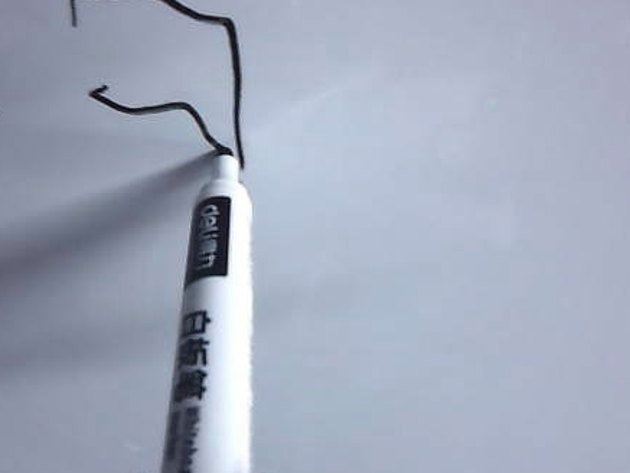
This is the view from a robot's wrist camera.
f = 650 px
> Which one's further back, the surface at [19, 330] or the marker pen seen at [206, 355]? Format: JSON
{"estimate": "surface at [19, 330]"}
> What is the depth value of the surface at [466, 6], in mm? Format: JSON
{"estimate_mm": 151}
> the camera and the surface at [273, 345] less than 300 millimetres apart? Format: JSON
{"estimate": true}
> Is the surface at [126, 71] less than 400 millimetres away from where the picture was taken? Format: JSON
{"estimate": true}
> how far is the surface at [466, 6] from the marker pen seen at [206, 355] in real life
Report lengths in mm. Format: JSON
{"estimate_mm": 96}
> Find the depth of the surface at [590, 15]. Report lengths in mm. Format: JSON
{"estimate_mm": 147}
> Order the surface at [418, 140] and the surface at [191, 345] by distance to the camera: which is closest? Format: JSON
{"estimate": "surface at [191, 345]"}
